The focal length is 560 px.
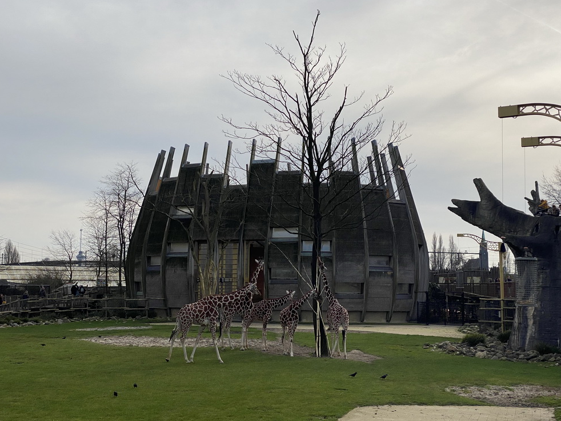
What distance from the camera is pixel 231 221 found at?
3694cm

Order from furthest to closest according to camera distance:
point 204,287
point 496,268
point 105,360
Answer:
point 496,268 > point 204,287 > point 105,360

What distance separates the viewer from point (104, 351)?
19.3 m

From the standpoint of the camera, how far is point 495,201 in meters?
20.5

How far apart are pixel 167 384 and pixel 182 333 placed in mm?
4094

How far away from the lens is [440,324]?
3563 centimetres

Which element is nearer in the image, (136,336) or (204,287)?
(136,336)

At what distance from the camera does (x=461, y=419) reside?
1019cm

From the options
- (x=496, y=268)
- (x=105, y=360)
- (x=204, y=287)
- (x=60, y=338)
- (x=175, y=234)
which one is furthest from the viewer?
(x=496, y=268)

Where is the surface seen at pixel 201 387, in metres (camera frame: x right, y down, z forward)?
(-1.79, 4.03, 12.82)

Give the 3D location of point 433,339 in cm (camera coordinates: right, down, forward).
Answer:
(679, 574, 2497)

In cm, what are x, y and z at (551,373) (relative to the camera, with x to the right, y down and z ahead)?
(778, 467, 1612)

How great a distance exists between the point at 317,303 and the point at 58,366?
8.06 metres

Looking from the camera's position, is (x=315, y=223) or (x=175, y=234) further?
(x=175, y=234)

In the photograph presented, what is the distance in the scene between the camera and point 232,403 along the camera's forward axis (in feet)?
37.0

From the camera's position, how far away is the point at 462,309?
1344 inches

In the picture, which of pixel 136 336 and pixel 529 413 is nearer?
pixel 529 413

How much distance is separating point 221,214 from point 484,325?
16.4 meters

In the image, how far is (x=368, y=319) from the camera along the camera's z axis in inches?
1420

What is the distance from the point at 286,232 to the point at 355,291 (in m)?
5.72

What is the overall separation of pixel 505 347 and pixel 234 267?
19901 millimetres

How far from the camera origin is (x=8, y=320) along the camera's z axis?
3141 cm

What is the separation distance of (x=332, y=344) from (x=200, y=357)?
5.44m
